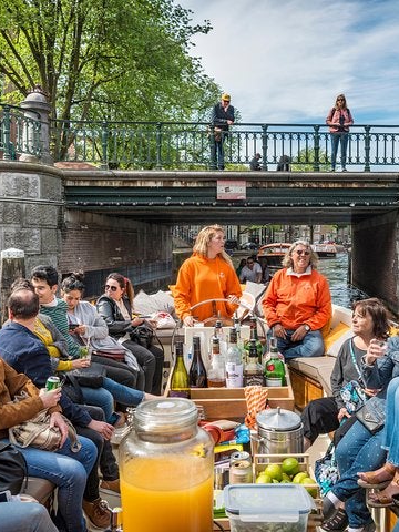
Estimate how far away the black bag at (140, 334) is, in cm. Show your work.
Edges: (129, 335), (155, 335)
Actual size ≈ 28.6 cm
Size in pixels = 155 - 129 = 26 px
Focal length ≈ 540 px
Depth = focal length · actual size / size in pixels = 540 · 28.6 / 26 = 594.0 cm
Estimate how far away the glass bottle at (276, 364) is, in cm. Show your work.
Edges: (274, 337), (274, 387)
Actual size ≈ 38.1 cm
Size in pixels = 387 - 337 = 50 px
Depth = focal length · actual size / size in pixels = 540 · 38.1 / 50 = 411.5 cm
